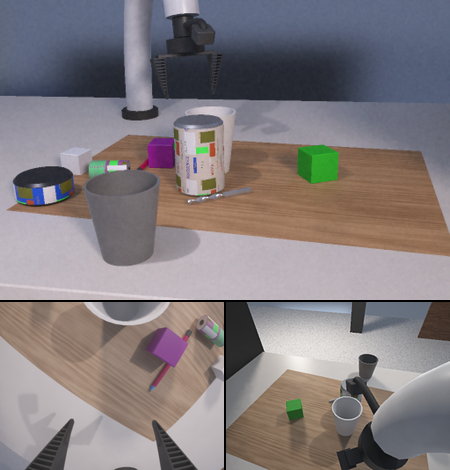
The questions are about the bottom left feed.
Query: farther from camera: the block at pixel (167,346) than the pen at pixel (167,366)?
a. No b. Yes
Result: a
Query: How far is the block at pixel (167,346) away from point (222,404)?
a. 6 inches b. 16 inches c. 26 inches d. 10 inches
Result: d
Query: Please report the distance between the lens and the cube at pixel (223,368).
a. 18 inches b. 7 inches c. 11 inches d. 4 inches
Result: b
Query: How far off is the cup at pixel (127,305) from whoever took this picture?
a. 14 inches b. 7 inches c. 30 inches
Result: b
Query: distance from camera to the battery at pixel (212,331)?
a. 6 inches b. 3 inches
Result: a
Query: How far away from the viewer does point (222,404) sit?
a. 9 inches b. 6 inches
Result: a
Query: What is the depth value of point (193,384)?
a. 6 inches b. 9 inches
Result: b
